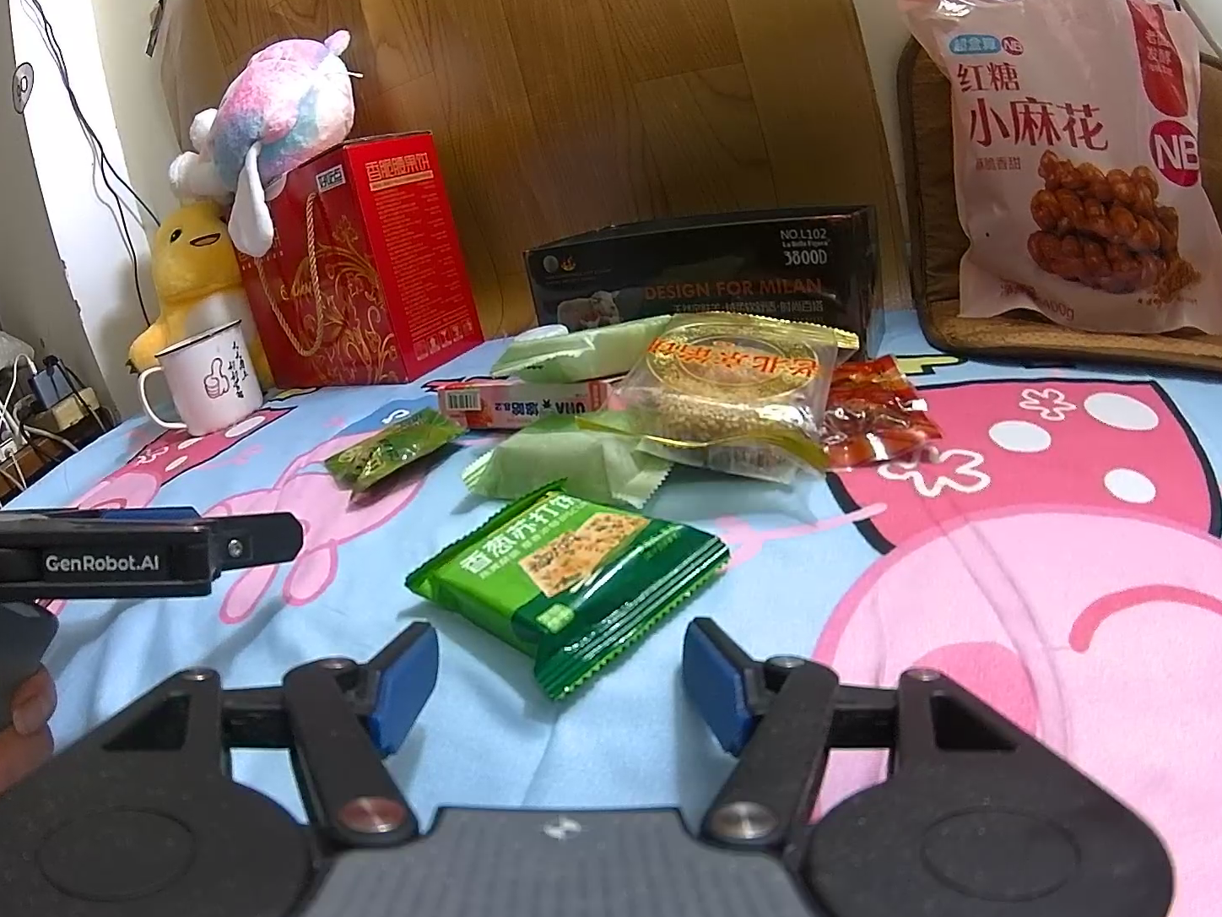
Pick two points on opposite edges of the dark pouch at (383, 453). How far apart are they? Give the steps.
Physical size ≈ 7.0 cm
Edges: (336, 481), (448, 417)
Size in pixels = √((448 − 336)² + (481 − 417)²) = 129 px
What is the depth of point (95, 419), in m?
0.67
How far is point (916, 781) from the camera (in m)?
0.06
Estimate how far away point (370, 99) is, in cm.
50.1
